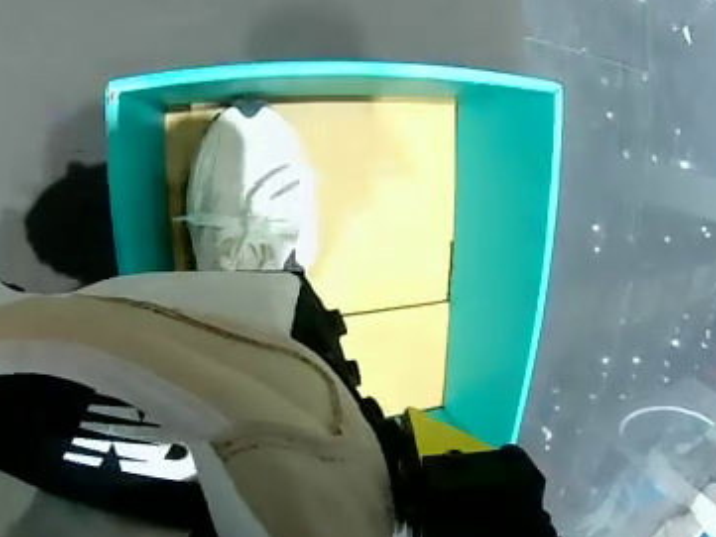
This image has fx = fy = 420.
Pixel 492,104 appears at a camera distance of 33.0 centimetres.
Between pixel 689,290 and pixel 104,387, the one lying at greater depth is pixel 689,290.
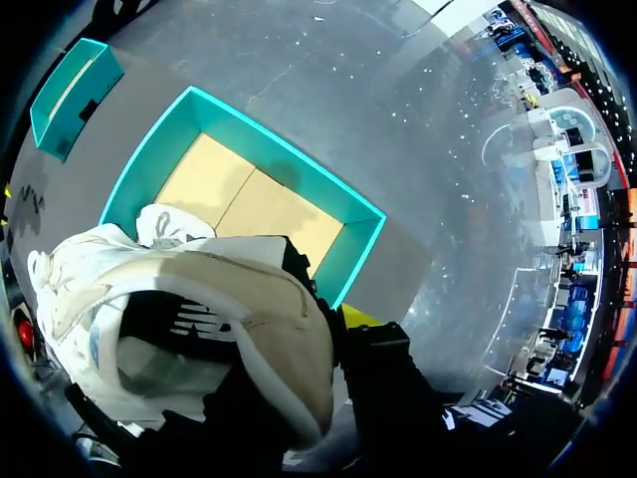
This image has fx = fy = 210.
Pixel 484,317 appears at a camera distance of 182.5 centimetres.
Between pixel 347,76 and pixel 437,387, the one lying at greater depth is pixel 437,387.
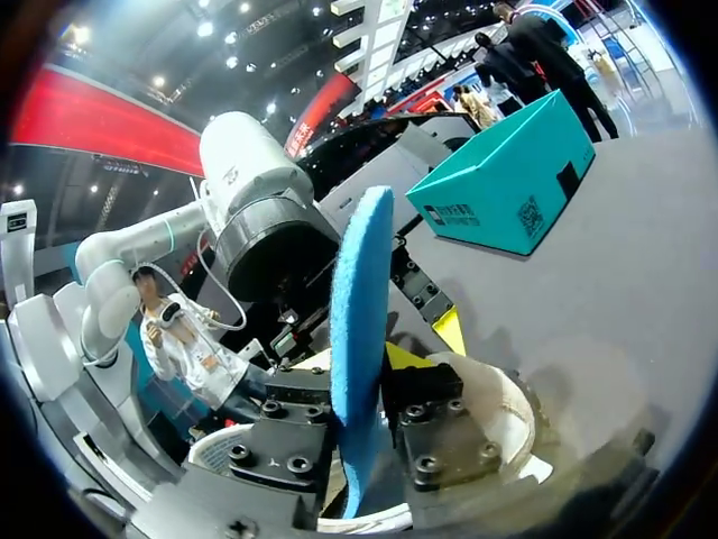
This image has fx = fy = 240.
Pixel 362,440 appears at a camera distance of 7.1 centimetres.
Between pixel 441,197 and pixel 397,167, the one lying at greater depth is pixel 397,167.
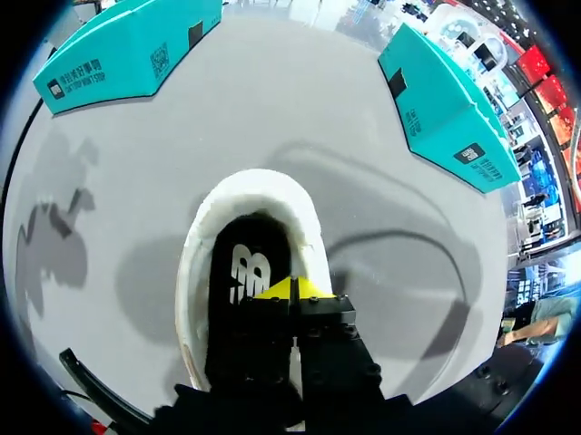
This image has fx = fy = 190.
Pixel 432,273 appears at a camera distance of 21.8 centimetres.
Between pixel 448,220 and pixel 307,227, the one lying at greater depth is pixel 448,220.
